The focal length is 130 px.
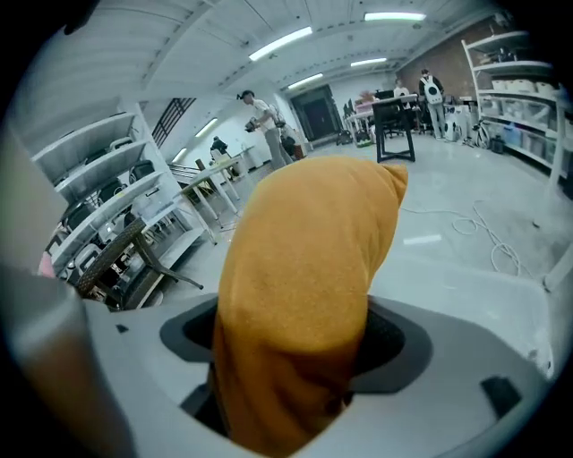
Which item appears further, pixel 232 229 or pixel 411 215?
pixel 232 229

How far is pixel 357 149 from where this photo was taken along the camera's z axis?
254.7 centimetres

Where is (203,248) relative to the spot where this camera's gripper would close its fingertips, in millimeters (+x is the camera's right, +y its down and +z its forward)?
(-1066, 182, 1398)

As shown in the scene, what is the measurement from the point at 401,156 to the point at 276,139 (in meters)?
1.84

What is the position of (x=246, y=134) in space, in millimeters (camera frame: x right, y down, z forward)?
(-1546, -3384, 4115)

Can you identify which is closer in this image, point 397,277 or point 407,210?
point 397,277

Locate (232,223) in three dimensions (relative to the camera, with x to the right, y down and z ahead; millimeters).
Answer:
(-790, -85, 1764)

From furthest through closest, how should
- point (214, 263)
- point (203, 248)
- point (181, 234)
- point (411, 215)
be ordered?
point (181, 234) > point (203, 248) > point (214, 263) > point (411, 215)

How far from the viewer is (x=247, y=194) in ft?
9.22

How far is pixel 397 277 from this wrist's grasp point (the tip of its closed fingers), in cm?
59.8

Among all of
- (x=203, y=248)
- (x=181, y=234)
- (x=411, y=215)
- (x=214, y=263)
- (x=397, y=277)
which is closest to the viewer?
(x=397, y=277)

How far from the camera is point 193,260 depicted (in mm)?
1343

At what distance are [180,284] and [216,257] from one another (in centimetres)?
47.3

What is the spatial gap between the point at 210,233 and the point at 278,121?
77.10 inches

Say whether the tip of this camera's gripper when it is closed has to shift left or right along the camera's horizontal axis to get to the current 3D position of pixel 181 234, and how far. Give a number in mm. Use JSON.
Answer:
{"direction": "left", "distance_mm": 1725}

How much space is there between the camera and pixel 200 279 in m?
1.01

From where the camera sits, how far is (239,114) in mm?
3668

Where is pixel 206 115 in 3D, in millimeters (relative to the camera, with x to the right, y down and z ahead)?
(-2966, -4035, 3482)

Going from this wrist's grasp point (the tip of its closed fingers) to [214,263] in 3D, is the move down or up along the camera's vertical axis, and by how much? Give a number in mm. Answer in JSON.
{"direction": "down", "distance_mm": 258}

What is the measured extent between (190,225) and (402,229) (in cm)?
242.8

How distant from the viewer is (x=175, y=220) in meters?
1.76

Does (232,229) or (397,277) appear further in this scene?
(232,229)

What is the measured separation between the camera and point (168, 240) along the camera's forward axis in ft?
5.41

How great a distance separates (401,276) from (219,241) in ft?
5.30

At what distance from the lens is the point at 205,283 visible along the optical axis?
36.85 inches

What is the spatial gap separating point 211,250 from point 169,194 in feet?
2.95

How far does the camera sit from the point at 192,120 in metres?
3.31
